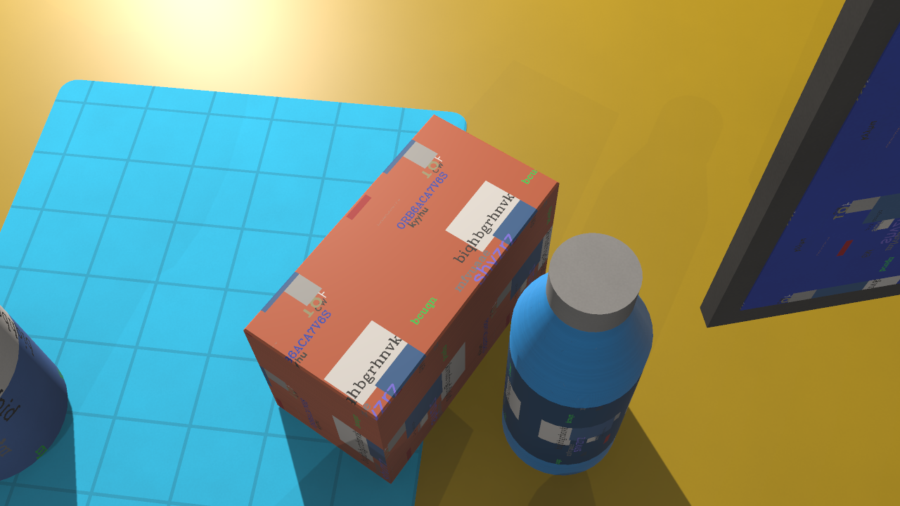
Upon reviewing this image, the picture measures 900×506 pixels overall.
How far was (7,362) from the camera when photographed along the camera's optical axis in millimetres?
366

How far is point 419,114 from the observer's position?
510 millimetres

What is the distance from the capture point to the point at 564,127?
0.504 metres

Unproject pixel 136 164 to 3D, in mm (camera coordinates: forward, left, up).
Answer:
(495, 162, 46)

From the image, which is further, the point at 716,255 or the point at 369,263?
the point at 716,255

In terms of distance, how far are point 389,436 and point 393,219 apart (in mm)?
86

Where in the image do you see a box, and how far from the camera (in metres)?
[406,295], 0.366 metres

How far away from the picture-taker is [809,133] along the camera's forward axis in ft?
0.773

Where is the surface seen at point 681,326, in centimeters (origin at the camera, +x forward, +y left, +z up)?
(44.5, -10.8, -3.4)

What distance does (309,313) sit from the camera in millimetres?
362

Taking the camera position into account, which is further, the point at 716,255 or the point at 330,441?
the point at 716,255

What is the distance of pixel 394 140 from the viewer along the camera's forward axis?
501 millimetres

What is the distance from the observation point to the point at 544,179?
392mm

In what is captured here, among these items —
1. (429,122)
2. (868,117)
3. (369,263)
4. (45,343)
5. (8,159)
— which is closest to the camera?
(868,117)

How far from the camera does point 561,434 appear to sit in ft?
1.204

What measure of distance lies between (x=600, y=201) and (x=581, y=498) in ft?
0.498

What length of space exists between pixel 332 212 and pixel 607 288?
208mm

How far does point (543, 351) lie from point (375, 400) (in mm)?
65
